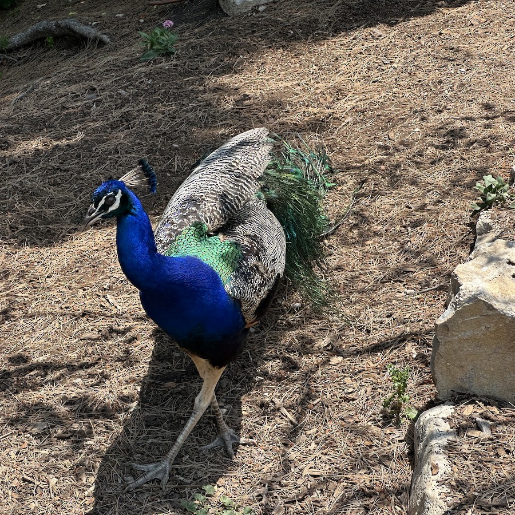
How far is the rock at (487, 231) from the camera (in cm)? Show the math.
Endpoints: (490, 210), (474, 248)
Physical size ~ 22.1 cm
Size in the image = sqrt((490 - 474)**2 + (248 - 210)**2) = 41 px
Focal length ~ 620 px
Distance = focal length * physical size / size in the image = 620 * 22.1 / 41 = 334.2 cm
